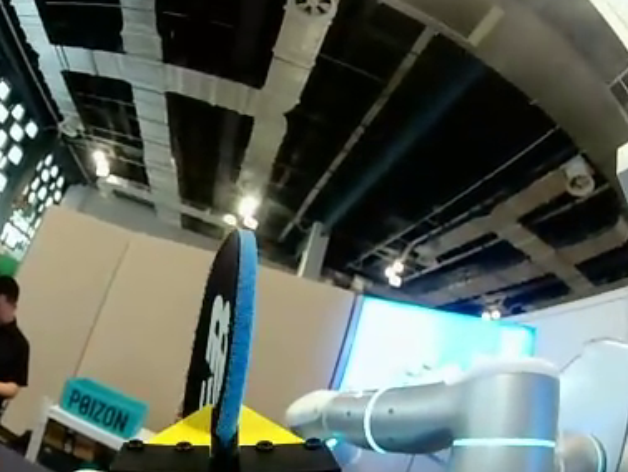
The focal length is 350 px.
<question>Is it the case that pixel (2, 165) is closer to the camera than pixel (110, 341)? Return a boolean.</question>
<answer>false</answer>
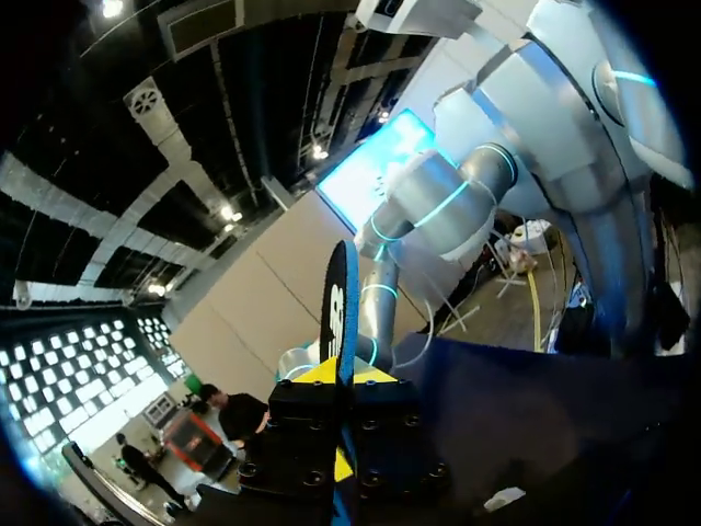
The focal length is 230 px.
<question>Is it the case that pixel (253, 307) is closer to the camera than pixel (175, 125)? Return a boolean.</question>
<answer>true</answer>
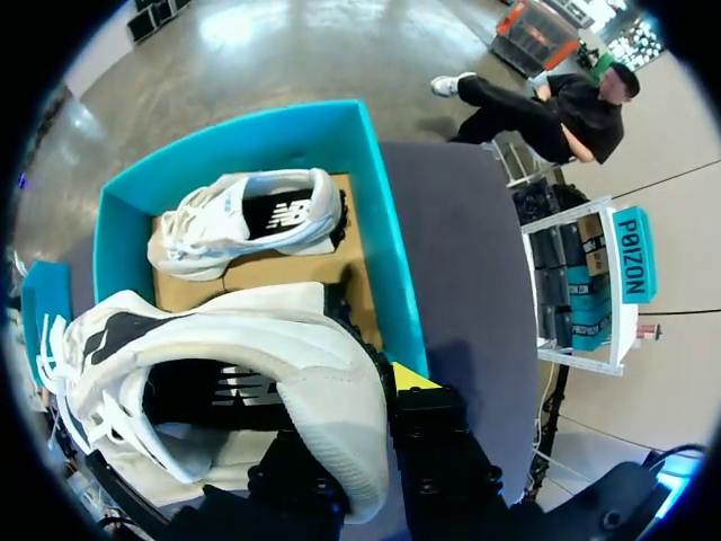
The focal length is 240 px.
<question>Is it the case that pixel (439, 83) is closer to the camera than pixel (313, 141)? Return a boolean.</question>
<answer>false</answer>
